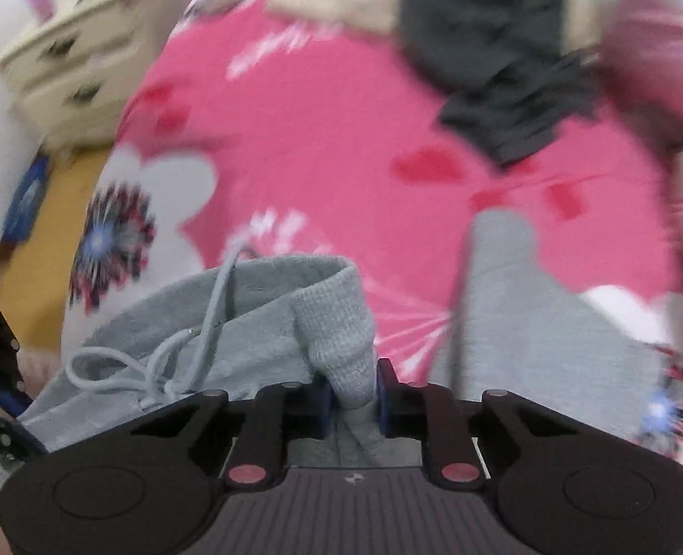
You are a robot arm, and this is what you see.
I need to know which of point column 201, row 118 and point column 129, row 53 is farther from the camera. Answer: point column 129, row 53
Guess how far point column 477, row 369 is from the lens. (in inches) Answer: 9.3 inches
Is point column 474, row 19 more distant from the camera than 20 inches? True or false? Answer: false
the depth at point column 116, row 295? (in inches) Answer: 10.9 inches
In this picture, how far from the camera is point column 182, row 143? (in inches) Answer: 13.7 inches
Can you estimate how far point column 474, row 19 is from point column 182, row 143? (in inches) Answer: 14.2 inches
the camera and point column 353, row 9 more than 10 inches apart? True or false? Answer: true
